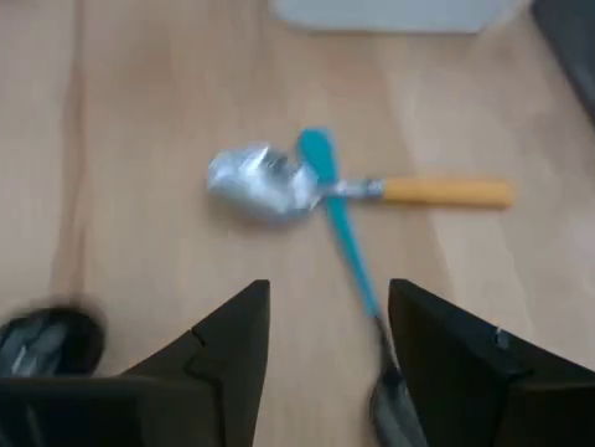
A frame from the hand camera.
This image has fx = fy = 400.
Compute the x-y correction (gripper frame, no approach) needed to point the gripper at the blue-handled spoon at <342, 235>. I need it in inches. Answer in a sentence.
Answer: To center the blue-handled spoon at <342, 235> on the tool axis, the gripper moves 0.7 in right and 1.0 in down.
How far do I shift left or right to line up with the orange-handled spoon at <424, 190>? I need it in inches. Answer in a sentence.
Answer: The sideways correction needed to align the end effector with the orange-handled spoon at <424, 190> is 2.6 in right.
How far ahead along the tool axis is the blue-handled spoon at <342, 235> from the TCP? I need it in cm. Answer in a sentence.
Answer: The approach depth from the fingertips to the blue-handled spoon at <342, 235> is about 10.4 cm.
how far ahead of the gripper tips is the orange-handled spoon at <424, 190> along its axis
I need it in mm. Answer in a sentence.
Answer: Along the gripper's pointing direction, the orange-handled spoon at <424, 190> lies ahead of the fingertips by 128 mm.
